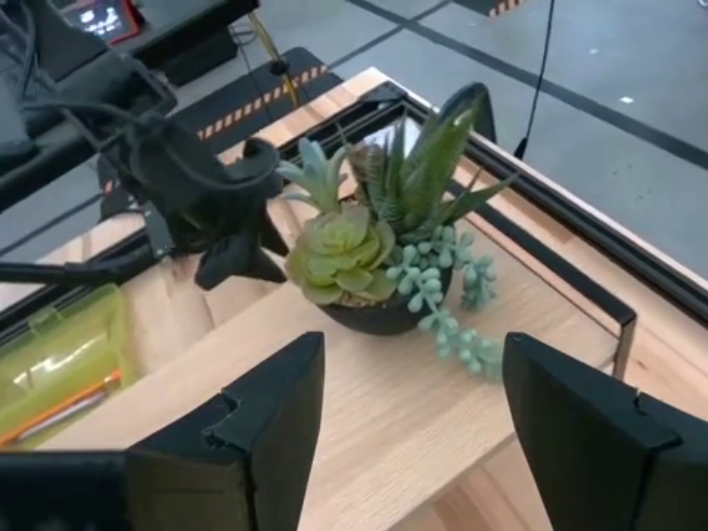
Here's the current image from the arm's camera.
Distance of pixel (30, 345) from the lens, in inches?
Roughly 26.0 in
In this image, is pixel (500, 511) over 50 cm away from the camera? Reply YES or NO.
NO
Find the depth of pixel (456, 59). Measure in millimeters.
Roughly 2448 mm
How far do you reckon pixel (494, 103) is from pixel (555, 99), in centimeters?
Roughly 25.3 cm
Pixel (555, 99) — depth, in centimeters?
Roughly 199.9 cm
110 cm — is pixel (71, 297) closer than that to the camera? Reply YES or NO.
YES
